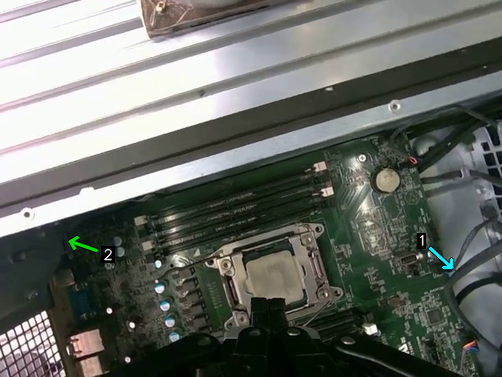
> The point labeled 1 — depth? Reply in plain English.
Along the camera's viewing axis, the point labeled 1 is 24 cm out.
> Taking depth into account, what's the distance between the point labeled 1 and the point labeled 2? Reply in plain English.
Between the point labeled 1 and the point labeled 2, the distance is 31 cm.
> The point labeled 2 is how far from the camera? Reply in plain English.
The camera sees the point labeled 2 at a depth of 26 cm.
